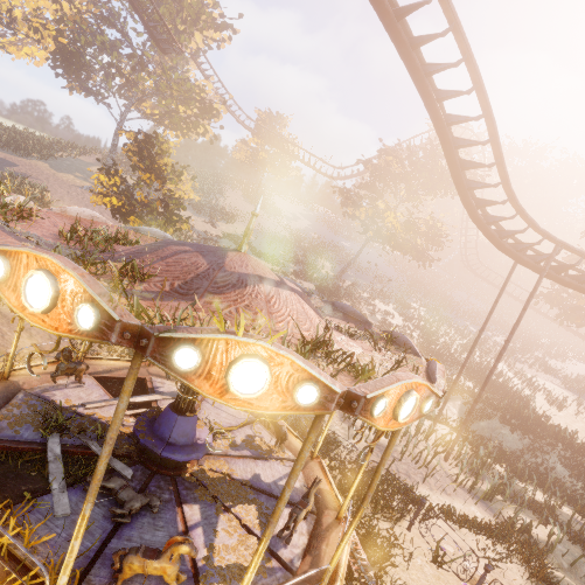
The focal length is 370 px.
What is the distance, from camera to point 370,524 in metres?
9.83

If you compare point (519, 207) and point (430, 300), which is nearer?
point (519, 207)

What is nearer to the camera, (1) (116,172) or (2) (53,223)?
(2) (53,223)

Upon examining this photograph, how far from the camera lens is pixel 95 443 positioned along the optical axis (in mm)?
6702

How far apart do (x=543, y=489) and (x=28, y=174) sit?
39.9 m

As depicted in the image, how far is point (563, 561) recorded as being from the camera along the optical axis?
1270 centimetres

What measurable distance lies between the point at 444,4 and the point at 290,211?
5263 centimetres

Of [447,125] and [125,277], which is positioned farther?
[447,125]

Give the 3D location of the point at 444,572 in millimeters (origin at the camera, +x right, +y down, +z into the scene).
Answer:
(3758, 7017, 9410)

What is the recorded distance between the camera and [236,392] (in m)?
3.20

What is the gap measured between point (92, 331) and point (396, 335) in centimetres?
647

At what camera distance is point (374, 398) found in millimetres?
3787

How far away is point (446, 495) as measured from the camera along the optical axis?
44.2ft

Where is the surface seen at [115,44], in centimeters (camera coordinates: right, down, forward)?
(-1661, -2298, 3442)

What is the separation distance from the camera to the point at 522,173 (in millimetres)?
85099

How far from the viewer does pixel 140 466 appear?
6669 millimetres

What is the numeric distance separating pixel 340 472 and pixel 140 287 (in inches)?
392

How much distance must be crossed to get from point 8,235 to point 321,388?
170 inches

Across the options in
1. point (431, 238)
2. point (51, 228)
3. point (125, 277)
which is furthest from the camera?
point (431, 238)

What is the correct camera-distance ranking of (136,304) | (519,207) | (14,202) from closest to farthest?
(136,304), (14,202), (519,207)

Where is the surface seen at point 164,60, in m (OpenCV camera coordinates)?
(-15.78, -28.21, 45.44)

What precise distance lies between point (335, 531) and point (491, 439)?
18.3 metres

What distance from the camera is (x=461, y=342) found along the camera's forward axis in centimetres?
3929
